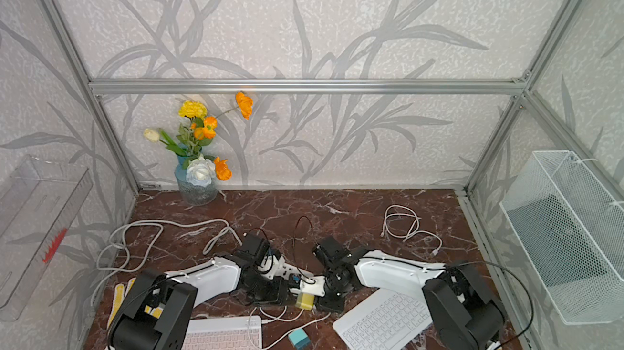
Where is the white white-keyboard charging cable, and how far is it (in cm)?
(399, 222), 114.2 cm
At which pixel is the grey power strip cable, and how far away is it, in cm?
(194, 218), 114.9 cm
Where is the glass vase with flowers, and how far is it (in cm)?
(197, 173), 89.9 cm
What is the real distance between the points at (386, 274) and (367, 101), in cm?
60.1
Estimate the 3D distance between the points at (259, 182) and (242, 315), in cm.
50.6
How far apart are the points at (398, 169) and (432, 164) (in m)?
0.115
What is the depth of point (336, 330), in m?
0.907
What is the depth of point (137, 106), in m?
1.029
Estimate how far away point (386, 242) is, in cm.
109.1
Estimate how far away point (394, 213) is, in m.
1.165
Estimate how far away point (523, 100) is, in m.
0.969
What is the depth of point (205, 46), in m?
0.901
